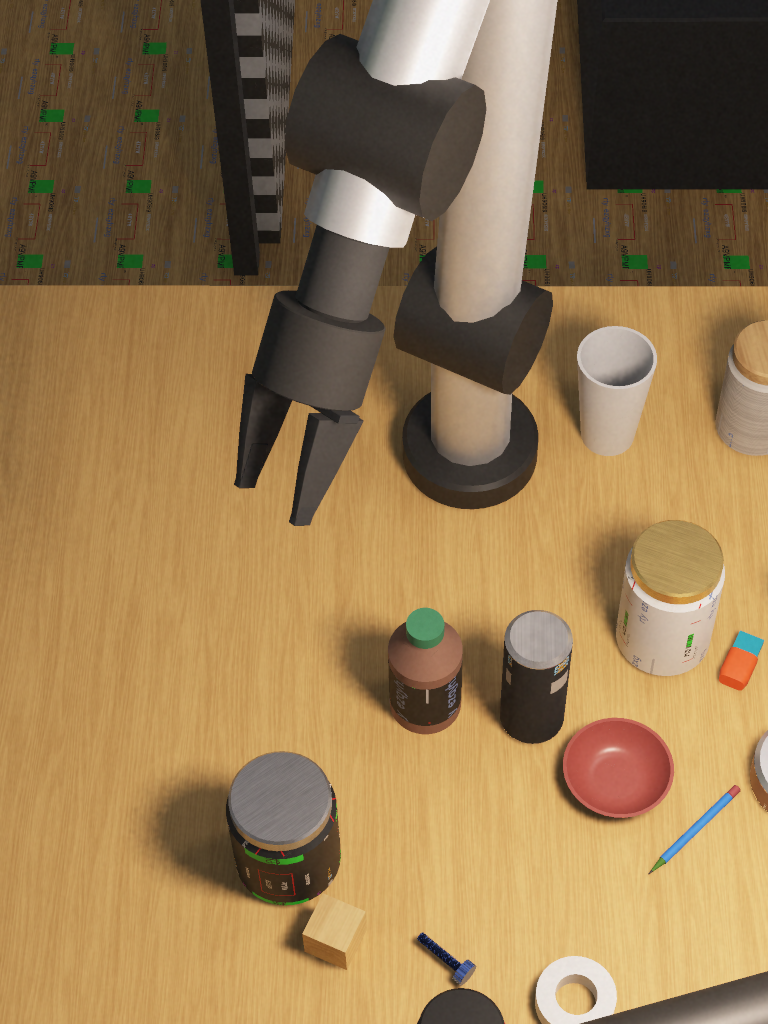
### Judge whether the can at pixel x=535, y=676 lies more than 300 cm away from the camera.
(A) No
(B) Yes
A

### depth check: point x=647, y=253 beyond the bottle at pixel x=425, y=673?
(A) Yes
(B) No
A

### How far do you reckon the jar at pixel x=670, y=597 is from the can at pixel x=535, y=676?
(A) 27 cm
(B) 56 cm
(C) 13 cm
C

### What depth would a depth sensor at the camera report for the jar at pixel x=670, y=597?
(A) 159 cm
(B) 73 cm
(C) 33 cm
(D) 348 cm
A

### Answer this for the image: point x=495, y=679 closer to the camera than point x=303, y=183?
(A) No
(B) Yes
B

